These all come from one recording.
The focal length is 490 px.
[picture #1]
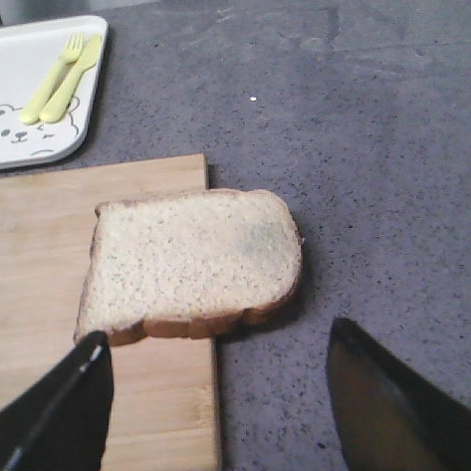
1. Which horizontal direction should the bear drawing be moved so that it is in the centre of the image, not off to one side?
Right
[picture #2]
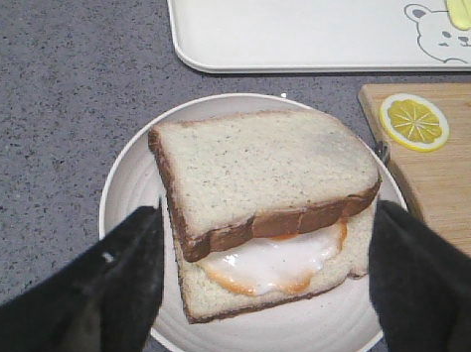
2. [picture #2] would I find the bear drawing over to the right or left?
Right
